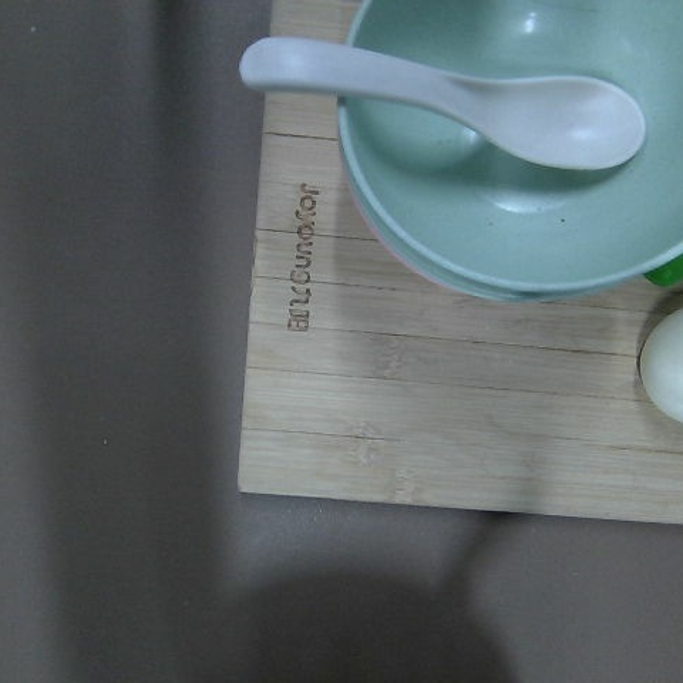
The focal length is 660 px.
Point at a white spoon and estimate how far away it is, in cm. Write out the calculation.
Location: (561, 121)
Opposite edges: (242, 77), (644, 132)
Size in pixels = √((644 − 242)² + (132 − 77)²) = 406 px
Actual size ≈ 15.0 cm
Depth = focal length × actual size / size in pixels = 660 × 15.0 / 406 = 24.4 cm
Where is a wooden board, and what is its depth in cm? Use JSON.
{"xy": [416, 392], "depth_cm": 32.6}
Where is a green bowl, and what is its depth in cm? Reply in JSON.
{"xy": [495, 221], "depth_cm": 25.8}
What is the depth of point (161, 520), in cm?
34.4
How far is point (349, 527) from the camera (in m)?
0.35
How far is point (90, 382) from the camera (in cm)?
33.3
